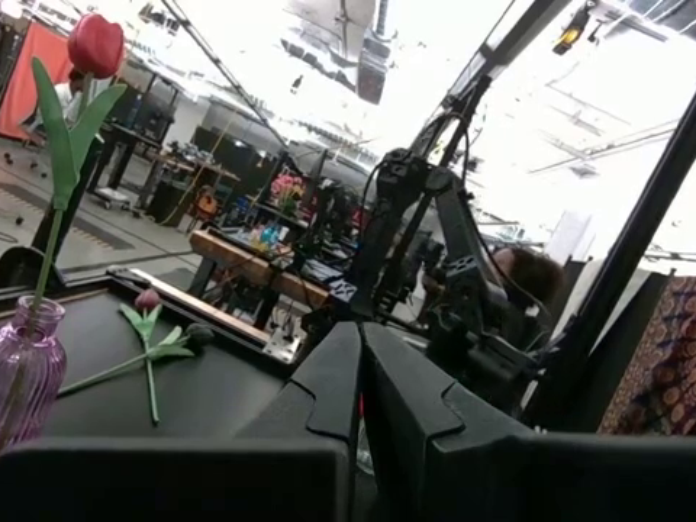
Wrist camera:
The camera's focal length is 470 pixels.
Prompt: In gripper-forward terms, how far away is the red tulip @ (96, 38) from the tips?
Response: 263 millimetres.

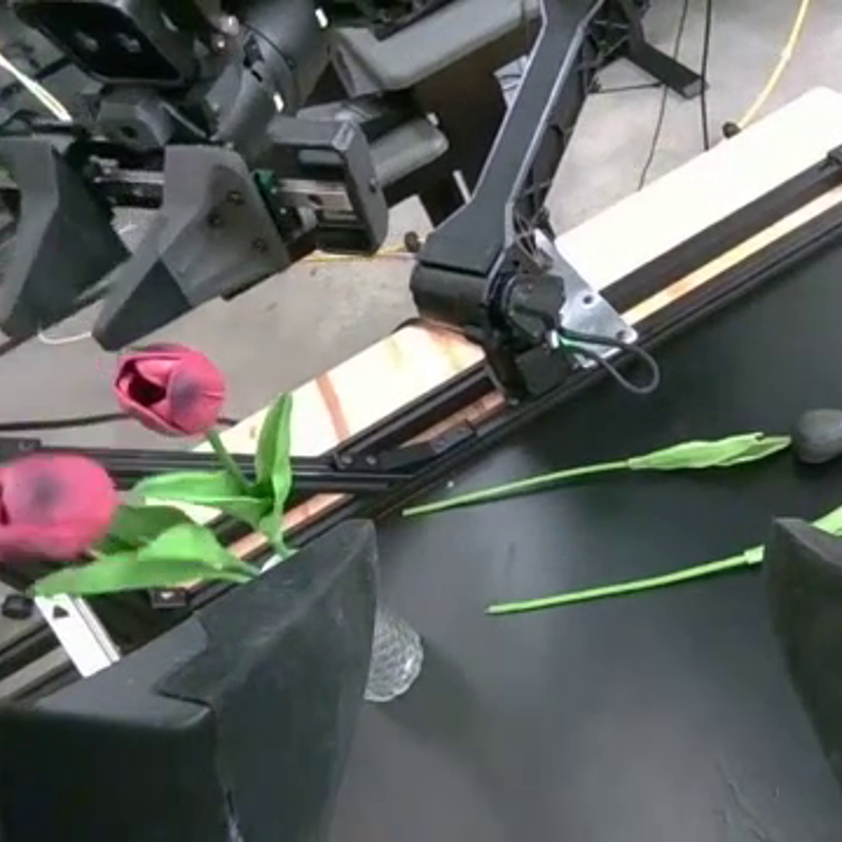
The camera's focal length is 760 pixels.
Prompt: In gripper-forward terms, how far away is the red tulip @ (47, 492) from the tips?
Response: 119 millimetres.

